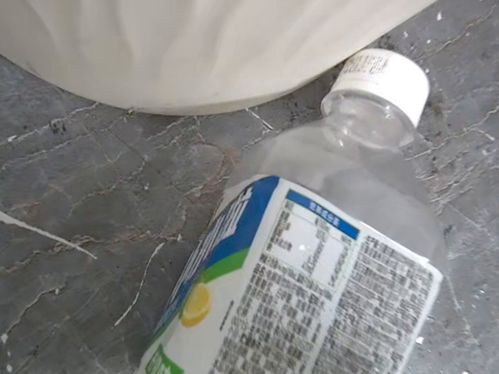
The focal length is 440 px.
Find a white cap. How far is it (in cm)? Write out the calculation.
Position in the image: (377, 72)
Edges: (378, 97), (397, 53)
Span in pixels = √((397 - 378)² + (97 - 53)²) = 48 px
Real span ≈ 1.5 cm
Depth = focal length × real span / span in pixels = 440 × 1.5 / 48 = 13.8 cm
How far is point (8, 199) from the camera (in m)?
0.15
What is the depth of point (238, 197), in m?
0.12
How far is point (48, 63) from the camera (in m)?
0.13
